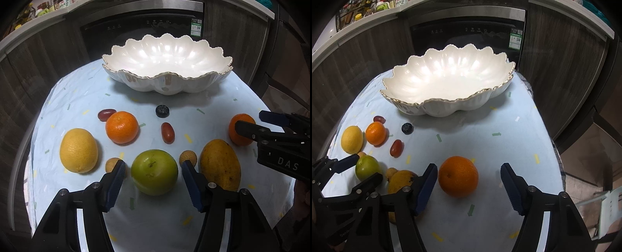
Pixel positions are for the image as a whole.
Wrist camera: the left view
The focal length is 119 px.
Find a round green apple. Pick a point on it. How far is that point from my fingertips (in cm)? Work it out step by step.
Where the fingertips would meet: pixel (153, 162), depth ≈ 13.1 cm
Round green apple: pixel (154, 171), depth ≈ 9.8 cm
Ahead = object depth − fingertip depth = 9.8 − 13.1 = -3.3 cm
Right of the fingertips ≈ 0.1 cm
Down from the fingertips ≈ 0.0 cm
Distance = √(ahead² + right² + down²) = √((-3.3)² + 0.1² + 0.0²) = 3.3 cm
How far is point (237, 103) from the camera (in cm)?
19.0
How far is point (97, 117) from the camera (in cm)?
19.5
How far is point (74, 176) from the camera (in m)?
0.135
